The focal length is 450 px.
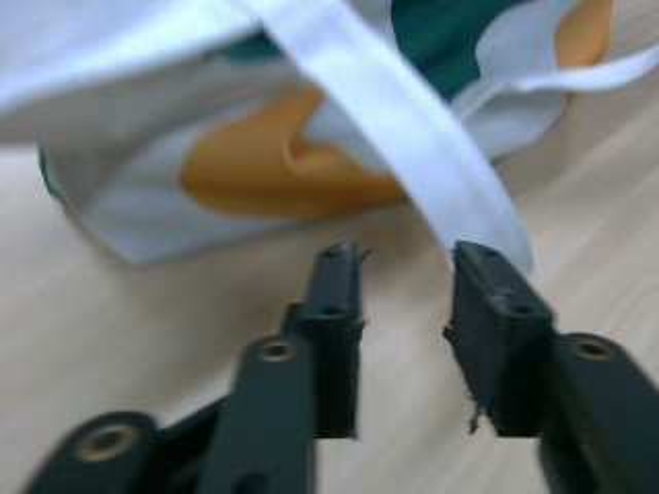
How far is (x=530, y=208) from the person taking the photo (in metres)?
0.241

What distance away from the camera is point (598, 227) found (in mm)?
232

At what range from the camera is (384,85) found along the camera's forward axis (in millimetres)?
129

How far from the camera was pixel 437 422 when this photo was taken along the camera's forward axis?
0.568ft

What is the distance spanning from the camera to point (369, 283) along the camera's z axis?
0.214 m

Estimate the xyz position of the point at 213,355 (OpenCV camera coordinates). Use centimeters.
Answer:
(-4.8, 4.6, 19.4)

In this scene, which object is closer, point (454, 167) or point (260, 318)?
point (454, 167)

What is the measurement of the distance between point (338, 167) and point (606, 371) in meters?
0.136

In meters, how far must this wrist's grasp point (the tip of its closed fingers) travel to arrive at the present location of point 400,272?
0.106

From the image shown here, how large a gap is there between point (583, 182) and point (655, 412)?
236 mm

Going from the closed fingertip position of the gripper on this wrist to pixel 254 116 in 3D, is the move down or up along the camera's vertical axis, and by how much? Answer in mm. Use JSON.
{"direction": "up", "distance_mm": 57}

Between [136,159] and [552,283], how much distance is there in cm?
19.4

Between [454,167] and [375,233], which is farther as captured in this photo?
[375,233]

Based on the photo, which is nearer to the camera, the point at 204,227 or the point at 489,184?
the point at 489,184

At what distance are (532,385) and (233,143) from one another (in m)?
0.137

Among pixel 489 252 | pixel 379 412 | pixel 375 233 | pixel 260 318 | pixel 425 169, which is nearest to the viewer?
pixel 489 252

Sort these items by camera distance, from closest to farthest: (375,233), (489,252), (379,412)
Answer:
(489,252), (379,412), (375,233)

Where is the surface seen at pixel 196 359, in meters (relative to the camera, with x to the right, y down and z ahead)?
(-0.055, 0.047, 0.193)

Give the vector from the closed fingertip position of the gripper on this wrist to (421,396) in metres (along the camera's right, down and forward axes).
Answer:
(0.017, 0.054, 0.068)

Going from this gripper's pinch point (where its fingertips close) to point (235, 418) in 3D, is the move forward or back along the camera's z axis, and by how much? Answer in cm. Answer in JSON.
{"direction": "back", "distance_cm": 5.3}

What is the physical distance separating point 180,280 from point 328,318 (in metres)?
0.155

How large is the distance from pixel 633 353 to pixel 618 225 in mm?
79

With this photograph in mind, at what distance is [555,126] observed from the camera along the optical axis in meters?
0.286

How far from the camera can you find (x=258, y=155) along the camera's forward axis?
6.80 inches

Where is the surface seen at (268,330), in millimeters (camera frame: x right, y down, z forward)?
(-26, 37, 201)

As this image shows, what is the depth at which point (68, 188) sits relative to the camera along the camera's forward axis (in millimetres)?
205

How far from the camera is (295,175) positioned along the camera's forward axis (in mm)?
177
